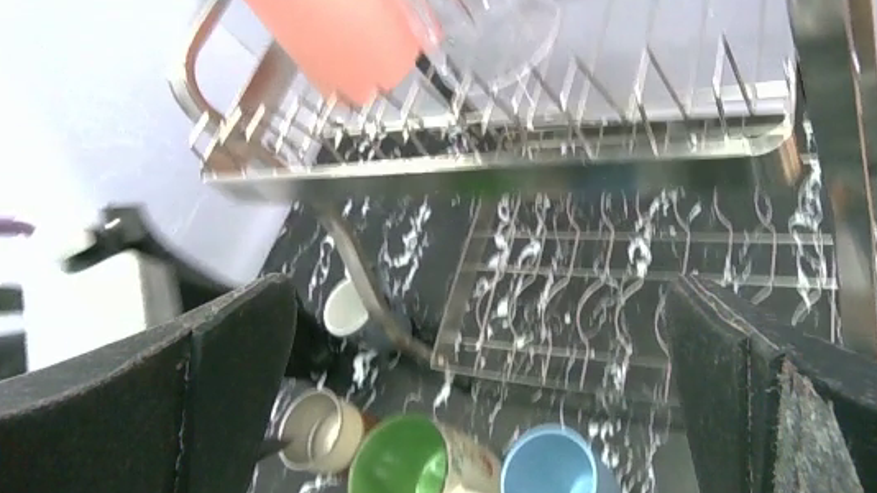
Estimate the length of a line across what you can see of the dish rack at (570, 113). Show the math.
Real size ~ 50.7 cm
Opposite edges: (193, 146), (875, 88)
Apparent size = sqrt((875 - 193)**2 + (146 - 88)**2) = 684 px
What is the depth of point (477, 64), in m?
0.375
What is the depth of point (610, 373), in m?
0.617
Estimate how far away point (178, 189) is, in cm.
86.3
